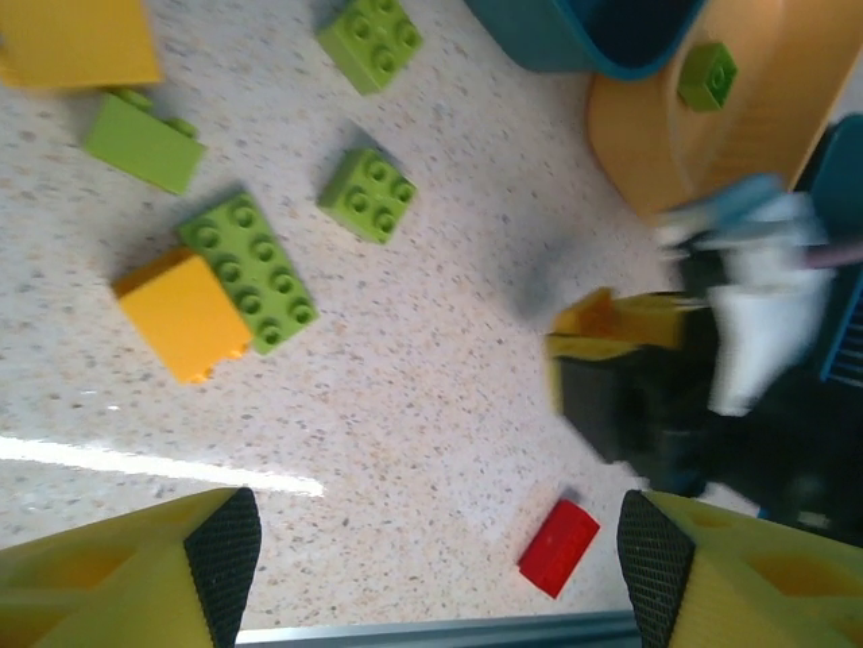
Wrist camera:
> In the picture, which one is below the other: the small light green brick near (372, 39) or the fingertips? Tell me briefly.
The fingertips appear below the small light green brick near (372, 39) in the picture.
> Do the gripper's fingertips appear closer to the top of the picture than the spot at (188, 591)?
Yes.
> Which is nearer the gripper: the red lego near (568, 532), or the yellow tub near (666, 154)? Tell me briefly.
The yellow tub is closer.
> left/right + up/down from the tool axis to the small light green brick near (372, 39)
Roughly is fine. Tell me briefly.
0.03 m left and 0.08 m up, then it's aligned.
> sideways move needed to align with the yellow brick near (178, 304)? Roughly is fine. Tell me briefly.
Should be 0.09 m left.
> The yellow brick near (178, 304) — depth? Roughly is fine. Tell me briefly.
The depth is 0.18 m.
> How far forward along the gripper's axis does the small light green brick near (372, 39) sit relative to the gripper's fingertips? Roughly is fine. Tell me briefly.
I'd say 0.18 m.
